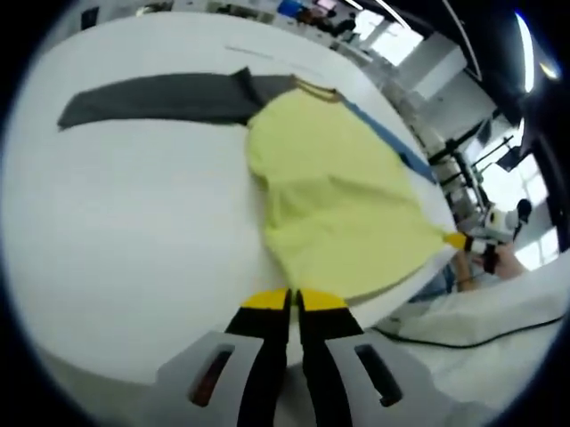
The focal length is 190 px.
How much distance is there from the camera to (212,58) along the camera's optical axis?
0.262m

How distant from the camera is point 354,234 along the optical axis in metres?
0.199

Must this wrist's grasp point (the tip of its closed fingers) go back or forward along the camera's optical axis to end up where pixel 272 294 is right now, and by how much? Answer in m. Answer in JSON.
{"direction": "back", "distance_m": 0.021}

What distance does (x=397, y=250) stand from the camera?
230 millimetres

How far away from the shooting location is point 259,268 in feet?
0.501

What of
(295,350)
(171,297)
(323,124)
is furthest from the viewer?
(323,124)

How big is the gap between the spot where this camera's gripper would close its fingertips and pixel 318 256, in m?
0.046

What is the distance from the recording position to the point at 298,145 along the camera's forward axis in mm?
233

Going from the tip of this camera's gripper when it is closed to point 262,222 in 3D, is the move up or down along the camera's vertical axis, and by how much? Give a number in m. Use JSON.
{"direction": "up", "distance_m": 0.038}

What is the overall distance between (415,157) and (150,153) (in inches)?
26.15

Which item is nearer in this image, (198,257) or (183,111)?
(198,257)

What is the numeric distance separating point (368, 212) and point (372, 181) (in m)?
0.071

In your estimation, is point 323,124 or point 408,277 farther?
point 323,124

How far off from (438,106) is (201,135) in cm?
515.6

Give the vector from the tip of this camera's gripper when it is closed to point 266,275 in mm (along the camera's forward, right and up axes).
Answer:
(28, -19, -6)

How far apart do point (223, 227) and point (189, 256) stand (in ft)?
0.128

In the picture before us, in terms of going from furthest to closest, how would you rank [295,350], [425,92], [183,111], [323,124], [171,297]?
[425,92]
[323,124]
[183,111]
[295,350]
[171,297]

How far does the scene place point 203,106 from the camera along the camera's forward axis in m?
0.196

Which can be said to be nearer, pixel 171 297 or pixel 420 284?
pixel 171 297

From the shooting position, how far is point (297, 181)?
181mm

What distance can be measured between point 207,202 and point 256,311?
108mm

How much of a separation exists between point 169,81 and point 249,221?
0.249 m

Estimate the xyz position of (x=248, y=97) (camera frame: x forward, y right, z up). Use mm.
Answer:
(242, -65, 166)

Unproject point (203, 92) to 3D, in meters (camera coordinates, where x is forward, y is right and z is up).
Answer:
(0.206, -0.124, 0.162)

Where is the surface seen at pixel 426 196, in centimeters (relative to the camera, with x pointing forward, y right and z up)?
(41.7, 35.9, 3.4)

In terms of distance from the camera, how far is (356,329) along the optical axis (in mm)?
68

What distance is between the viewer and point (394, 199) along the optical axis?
0.289m
